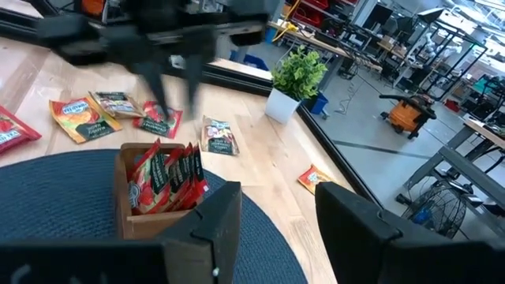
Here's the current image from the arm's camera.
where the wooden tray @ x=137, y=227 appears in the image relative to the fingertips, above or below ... Below
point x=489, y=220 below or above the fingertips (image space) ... Below
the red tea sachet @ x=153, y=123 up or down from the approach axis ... Down
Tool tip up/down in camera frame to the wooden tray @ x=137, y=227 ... Down
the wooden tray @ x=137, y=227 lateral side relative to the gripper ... Left
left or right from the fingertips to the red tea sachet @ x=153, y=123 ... Left
